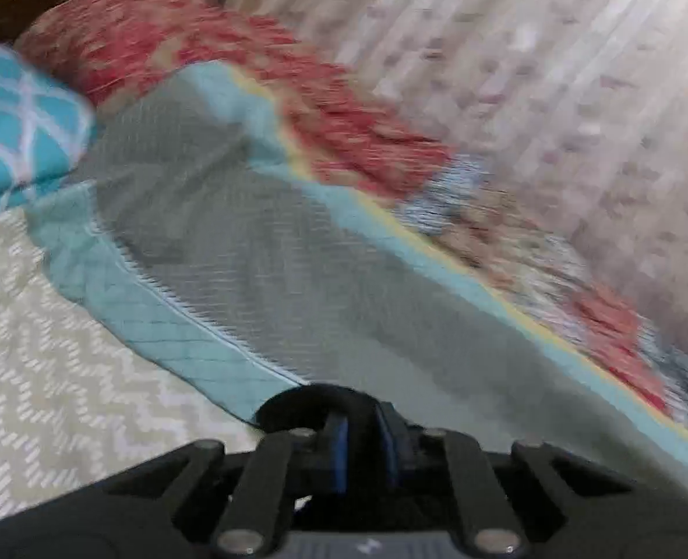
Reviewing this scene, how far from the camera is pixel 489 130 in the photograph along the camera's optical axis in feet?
3.51

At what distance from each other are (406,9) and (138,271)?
1.01 meters

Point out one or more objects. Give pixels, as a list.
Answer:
- black pants (303, 406)

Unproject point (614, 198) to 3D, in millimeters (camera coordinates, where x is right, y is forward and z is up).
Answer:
(782, 1079, 252)

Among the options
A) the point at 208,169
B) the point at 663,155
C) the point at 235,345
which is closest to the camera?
the point at 235,345

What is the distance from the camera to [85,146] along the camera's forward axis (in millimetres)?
453

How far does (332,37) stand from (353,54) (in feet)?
0.26

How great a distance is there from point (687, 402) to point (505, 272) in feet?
1.83

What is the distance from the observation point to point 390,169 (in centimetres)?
81.4

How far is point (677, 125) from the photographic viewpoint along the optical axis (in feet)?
3.08

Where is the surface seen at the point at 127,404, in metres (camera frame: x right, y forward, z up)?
(-0.173, 0.303, -0.095)

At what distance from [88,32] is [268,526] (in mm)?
642

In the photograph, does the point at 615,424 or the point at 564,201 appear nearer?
the point at 615,424

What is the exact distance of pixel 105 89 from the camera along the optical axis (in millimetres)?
464

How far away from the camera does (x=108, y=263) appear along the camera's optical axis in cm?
41.6

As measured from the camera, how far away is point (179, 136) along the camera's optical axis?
0.51 metres

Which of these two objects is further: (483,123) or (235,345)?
(483,123)

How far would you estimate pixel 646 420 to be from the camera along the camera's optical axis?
55.7cm
